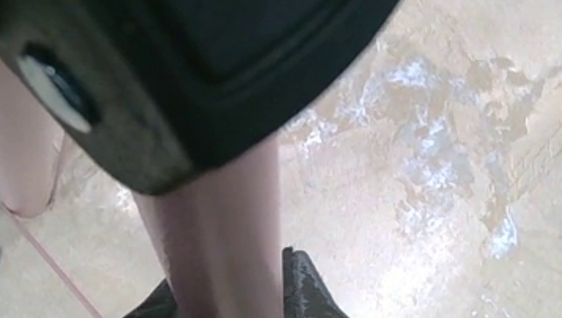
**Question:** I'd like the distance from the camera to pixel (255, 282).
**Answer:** Approx. 90 mm

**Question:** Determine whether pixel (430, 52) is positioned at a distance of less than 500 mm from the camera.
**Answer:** Yes

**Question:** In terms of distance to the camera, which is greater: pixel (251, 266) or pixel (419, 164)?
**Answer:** Pixel (419, 164)

